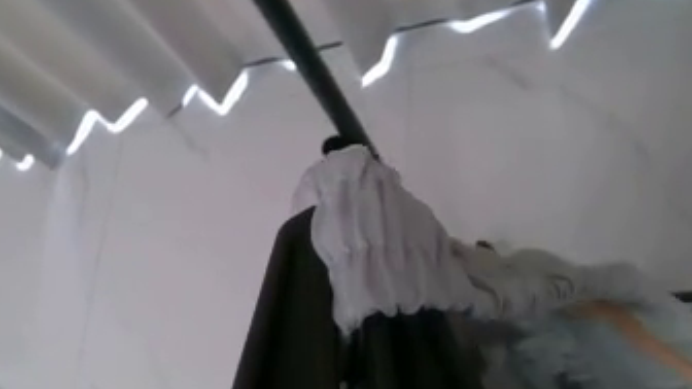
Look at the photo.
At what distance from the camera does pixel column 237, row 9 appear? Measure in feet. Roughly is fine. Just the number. 5
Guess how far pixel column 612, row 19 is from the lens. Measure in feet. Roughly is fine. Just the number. 5
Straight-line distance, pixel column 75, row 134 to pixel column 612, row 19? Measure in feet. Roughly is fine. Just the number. 5
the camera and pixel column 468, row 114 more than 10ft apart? No
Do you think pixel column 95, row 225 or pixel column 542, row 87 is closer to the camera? pixel column 542, row 87
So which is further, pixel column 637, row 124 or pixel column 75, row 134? pixel column 75, row 134
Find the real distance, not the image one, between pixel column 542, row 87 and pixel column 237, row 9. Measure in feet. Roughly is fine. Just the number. 2
